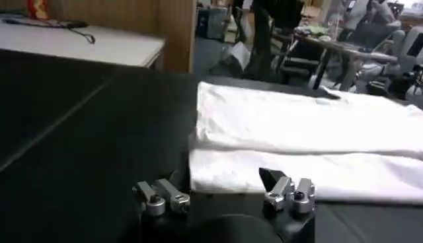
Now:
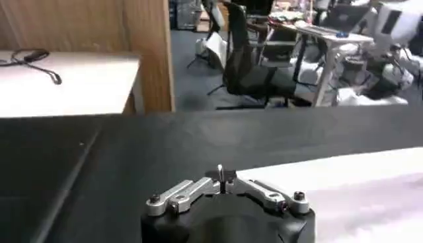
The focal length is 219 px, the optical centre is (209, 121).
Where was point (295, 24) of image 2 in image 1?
[319, 38]
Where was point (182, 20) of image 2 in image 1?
[212, 29]
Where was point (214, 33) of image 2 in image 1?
[240, 42]
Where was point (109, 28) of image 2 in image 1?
[143, 12]
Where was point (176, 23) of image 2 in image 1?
[206, 32]
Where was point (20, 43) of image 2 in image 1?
[66, 16]
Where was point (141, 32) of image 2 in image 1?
[170, 17]
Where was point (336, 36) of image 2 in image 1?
[358, 50]
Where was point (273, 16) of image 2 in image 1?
[299, 29]
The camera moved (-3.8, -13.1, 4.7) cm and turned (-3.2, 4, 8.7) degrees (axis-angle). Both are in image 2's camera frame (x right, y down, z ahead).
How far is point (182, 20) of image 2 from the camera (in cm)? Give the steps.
Same point in image 1: (212, 29)
Lens distortion: small
With the camera's turn undone = (212, 29) rotated by (3.2, -4, -8.7) degrees = (181, 16)
Parallax in y = 16 - 20 = -4 px, too small to triangulate
Estimated depth ≈ 553.0 cm
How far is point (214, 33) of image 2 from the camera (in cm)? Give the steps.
Same point in image 1: (240, 42)
Lens distortion: small
With the camera's turn undone = (240, 42) rotated by (3.2, -4, -8.7) degrees = (212, 26)
Parallax in y = 26 - 33 = -7 px, too small to triangulate
Estimated depth ≈ 341.5 cm
